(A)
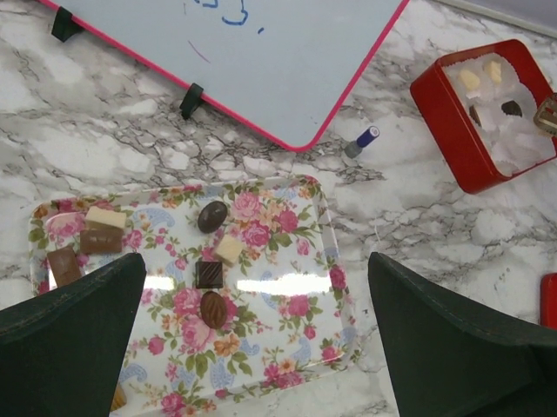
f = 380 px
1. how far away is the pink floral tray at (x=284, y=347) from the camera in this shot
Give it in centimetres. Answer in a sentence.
It's 38.1 cm away.
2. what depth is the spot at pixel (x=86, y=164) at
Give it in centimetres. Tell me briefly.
Estimated at 37.6 cm.
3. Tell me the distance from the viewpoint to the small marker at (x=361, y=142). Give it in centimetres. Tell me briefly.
44.7 cm.
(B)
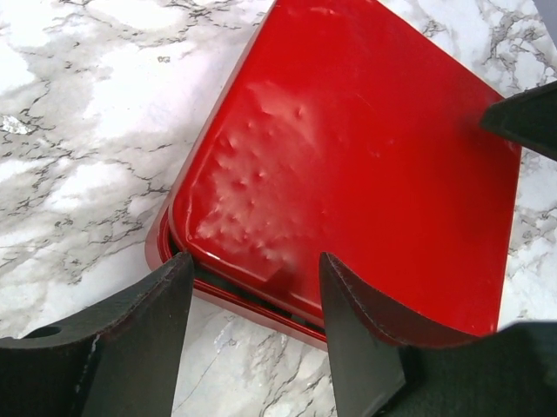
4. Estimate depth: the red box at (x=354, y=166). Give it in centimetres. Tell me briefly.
Estimated at 18.6 cm.
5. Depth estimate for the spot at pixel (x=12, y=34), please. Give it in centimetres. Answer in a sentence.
The spot at pixel (x=12, y=34) sits about 19.7 cm away.
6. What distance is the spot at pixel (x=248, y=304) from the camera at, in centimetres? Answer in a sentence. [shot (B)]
It's about 16.4 cm away.
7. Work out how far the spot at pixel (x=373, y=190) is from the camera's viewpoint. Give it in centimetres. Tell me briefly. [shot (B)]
18.8 cm from the camera.
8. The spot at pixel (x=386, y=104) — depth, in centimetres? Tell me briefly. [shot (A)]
52.0 cm.
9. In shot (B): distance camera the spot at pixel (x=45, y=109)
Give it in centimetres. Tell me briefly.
Depth: 19.7 cm.
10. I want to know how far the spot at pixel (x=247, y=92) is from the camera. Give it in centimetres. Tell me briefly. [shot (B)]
Looks like 17.1 cm.
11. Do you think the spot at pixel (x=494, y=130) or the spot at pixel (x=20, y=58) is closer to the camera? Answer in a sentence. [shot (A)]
It's the spot at pixel (x=20, y=58).
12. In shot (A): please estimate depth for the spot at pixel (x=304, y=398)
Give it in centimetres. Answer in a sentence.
The spot at pixel (x=304, y=398) sits about 37.5 cm away.
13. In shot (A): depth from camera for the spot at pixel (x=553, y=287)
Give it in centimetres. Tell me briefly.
Approximately 51.0 cm.
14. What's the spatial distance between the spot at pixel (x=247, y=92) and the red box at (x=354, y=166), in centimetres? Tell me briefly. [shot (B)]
Best guess: 6.2 cm.
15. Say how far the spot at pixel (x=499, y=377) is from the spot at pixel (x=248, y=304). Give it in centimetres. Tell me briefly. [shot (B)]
roughly 13.4 cm
